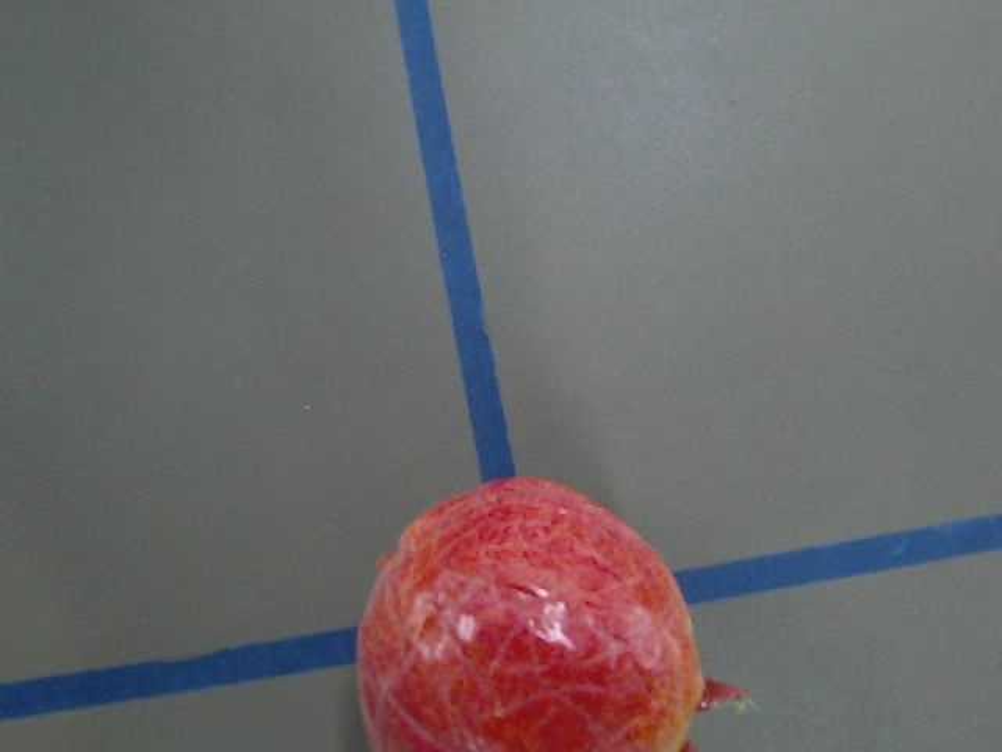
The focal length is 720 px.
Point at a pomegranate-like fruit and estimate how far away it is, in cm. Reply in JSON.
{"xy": [526, 627], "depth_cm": 13.9}
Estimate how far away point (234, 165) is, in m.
0.22
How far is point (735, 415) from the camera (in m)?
0.21
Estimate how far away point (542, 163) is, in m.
0.22
